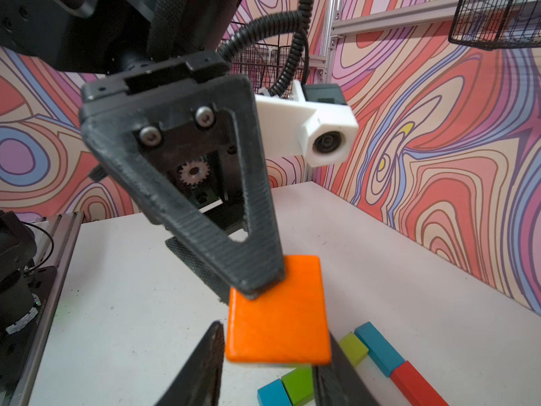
From the camera, point (x=428, y=329) is more distant than the orange block at (x=277, y=313) by 28 centimeters.
From the camera, point (x=532, y=273) is more distant than point (x=15, y=321) by 12 centimeters.
From the camera, point (x=98, y=388) is more distant than point (x=256, y=189) by 17 centimeters.
The depth of point (x=324, y=238) is 55 centimeters.
